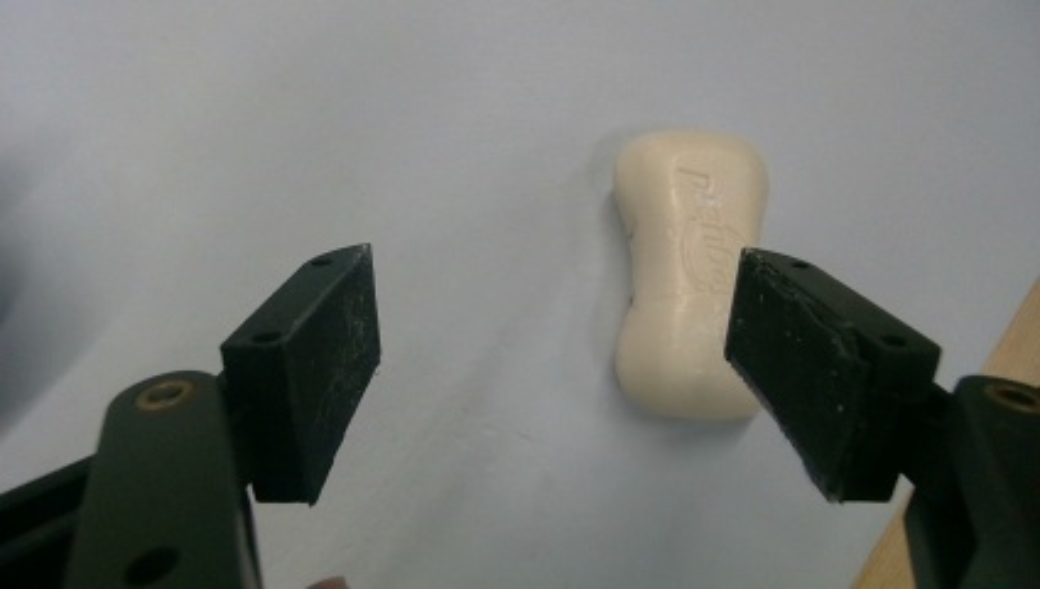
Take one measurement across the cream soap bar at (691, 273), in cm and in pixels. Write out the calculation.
True size ≈ 9.0 cm
Endpoints: (691, 131), (691, 418)
Apparent size = 418 − 131 = 287 px
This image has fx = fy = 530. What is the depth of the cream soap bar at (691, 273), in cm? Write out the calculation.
Distance from the camera = focal length × true size ÷ apparent size = 530 × 9.0 ÷ 287 = 16.6 cm
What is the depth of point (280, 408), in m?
0.073
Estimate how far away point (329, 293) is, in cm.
8.6
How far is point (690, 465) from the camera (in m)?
0.175
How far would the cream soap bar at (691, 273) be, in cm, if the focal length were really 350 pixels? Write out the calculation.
Distance from the camera = focal length × true size ÷ apparent size = 350 × 9.0 ÷ 287 = 11.0 cm
